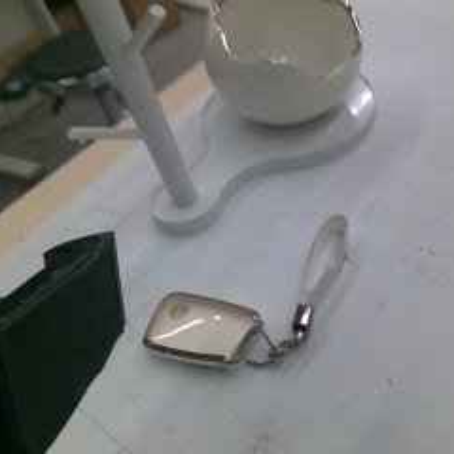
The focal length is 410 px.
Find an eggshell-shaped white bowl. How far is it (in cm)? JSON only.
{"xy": [282, 48], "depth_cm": 39.3}
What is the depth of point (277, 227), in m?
0.31
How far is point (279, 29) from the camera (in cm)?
38.4
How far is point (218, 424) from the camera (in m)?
0.22
